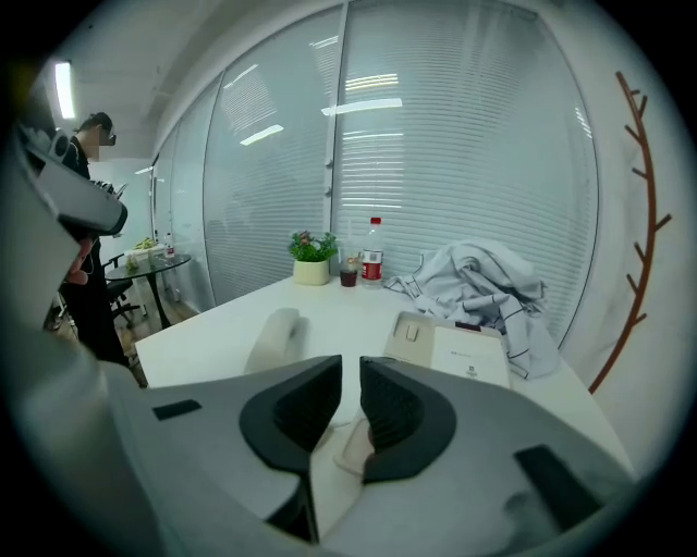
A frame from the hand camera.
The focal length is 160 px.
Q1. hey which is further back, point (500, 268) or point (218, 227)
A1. Point (218, 227)

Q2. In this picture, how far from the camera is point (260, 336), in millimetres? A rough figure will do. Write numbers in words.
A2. Two hundred fifteen millimetres

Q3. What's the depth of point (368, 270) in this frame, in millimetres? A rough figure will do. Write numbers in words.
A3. Five hundred eight millimetres

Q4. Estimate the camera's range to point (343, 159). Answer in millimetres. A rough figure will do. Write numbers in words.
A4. Five hundred thirty-eight millimetres

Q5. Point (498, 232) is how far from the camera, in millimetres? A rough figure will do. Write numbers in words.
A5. Four hundred seventeen millimetres

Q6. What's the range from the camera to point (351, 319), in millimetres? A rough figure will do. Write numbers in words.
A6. Three hundred fifty-three millimetres

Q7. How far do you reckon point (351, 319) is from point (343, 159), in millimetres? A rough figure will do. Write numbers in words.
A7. Five hundred sixty-three millimetres

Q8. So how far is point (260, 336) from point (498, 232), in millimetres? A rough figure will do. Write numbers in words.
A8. Six hundred eighty-nine millimetres

